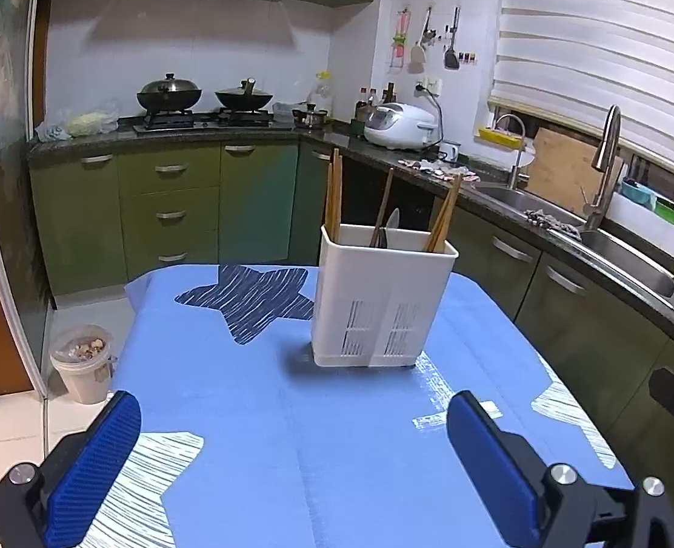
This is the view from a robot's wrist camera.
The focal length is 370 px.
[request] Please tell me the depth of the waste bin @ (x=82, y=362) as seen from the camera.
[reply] Approximately 39.9in.
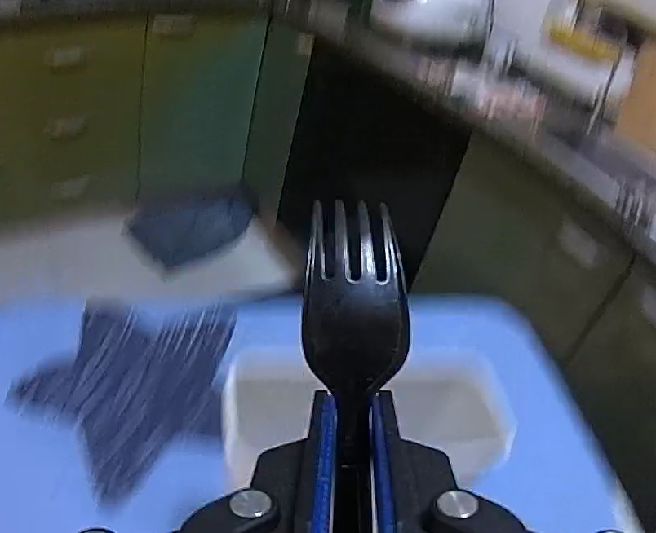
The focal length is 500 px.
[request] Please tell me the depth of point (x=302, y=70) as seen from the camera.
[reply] Approximately 54.9in.
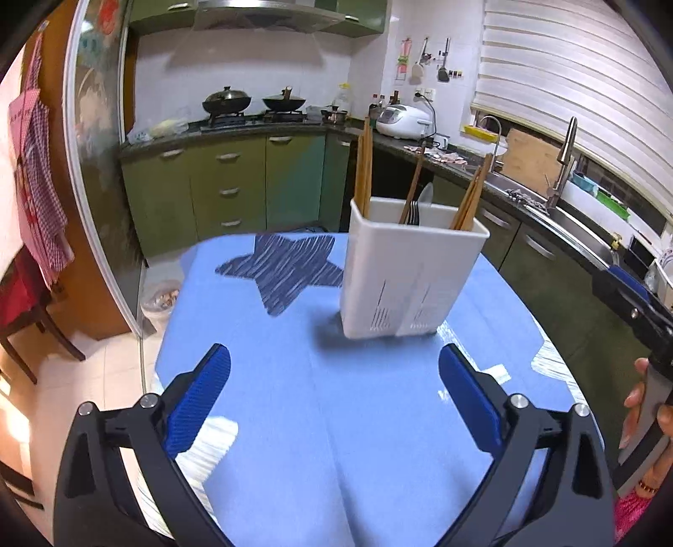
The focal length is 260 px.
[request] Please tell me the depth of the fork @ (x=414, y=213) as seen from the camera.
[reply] Approximately 10.6in.
